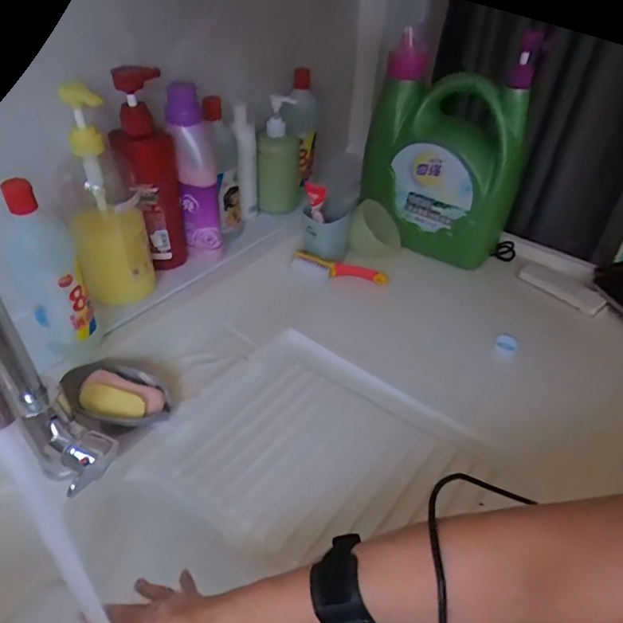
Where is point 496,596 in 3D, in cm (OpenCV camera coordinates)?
(11.2, 17.2, 29.2)

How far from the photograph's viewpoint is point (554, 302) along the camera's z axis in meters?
0.753

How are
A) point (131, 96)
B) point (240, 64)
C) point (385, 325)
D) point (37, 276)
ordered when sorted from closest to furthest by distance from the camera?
1. point (37, 276)
2. point (131, 96)
3. point (240, 64)
4. point (385, 325)

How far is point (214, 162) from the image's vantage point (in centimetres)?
64.1

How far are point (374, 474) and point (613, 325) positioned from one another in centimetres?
45.7

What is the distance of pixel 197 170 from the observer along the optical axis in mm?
619

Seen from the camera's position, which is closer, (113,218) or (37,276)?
(37,276)

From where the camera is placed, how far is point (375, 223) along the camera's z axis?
0.866m

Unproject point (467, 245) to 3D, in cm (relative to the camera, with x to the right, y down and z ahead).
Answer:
(26.2, -11.1, 81.4)

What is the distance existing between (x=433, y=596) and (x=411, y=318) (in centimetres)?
52.5

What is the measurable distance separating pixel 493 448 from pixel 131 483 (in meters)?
0.420

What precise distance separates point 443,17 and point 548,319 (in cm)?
52.8

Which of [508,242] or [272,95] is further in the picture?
[508,242]

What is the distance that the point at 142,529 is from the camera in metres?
0.576

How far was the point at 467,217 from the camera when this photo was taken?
0.769 metres

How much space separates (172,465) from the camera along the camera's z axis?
54.5 cm

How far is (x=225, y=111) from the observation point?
673mm

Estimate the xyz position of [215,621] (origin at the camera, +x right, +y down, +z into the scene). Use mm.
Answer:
(-67, 218, 339)

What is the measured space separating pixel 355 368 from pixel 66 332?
35.0 centimetres

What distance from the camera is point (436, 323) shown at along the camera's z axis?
0.792 metres

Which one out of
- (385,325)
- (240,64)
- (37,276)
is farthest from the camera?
(385,325)

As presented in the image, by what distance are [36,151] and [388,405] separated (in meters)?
0.502

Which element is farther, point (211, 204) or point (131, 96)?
point (211, 204)
